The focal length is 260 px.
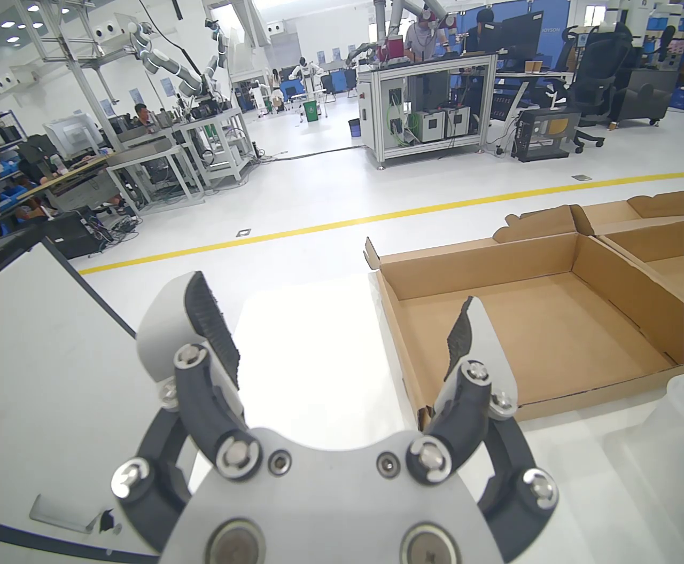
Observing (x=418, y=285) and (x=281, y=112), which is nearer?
(x=418, y=285)

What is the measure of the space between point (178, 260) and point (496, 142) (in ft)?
11.23

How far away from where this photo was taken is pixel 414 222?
193.2 cm

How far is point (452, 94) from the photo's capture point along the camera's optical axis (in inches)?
121.02

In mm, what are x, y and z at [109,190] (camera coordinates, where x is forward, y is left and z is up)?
(3038, 2797, 1189)

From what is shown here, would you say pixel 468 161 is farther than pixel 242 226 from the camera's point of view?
Yes

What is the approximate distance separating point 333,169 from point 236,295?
2.24 meters

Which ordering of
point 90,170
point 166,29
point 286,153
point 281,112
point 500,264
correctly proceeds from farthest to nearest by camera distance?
point 281,112 > point 166,29 > point 286,153 > point 90,170 > point 500,264

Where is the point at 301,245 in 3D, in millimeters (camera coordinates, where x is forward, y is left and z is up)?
(1960, 248, 311)

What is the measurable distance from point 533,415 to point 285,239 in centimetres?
199.0

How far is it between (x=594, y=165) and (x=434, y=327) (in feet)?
10.23

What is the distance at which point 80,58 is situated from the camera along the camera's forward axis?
8.821 feet

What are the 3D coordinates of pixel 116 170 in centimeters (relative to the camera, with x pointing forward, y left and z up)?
(300.1, 268.9, 143.4)

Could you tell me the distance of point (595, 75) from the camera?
2126mm

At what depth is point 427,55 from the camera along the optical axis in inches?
96.80

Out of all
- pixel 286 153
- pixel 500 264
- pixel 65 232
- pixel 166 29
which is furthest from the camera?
pixel 166 29

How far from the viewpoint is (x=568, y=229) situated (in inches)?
15.32

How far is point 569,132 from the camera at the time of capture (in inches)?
90.86

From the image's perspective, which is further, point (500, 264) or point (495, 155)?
point (495, 155)

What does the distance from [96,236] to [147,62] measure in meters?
1.80

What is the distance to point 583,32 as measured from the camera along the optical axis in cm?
219.2

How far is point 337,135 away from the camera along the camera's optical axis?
4.38 m

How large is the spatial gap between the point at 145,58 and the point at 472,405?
3.67 m
